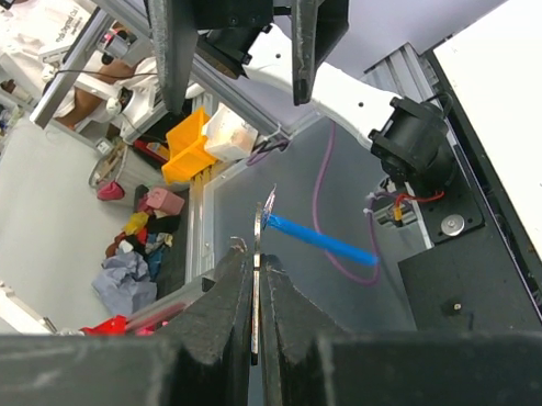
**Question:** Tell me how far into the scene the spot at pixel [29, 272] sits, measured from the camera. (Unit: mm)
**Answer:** 2160 mm

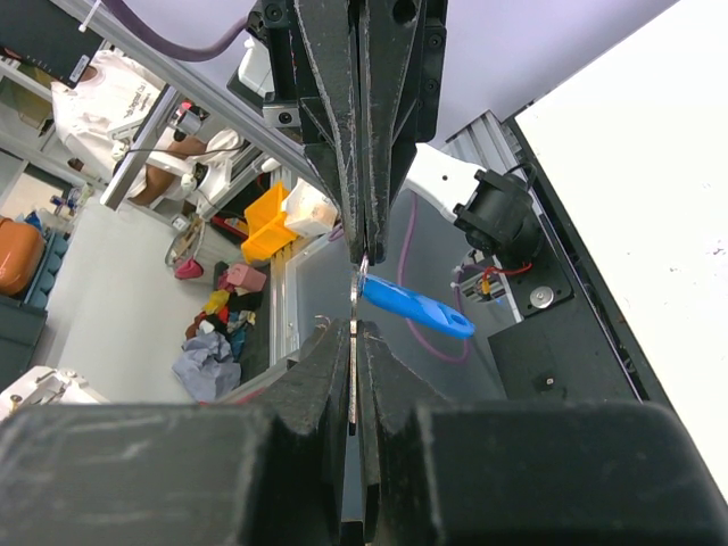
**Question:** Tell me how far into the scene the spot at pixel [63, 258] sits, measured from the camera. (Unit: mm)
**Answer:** 2251 mm

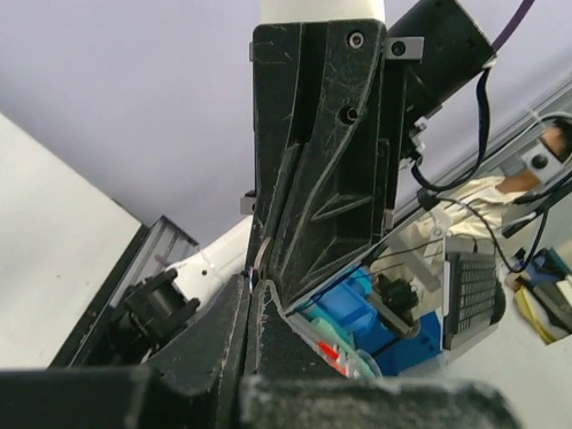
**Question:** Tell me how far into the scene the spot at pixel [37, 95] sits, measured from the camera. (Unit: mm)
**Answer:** 760 mm

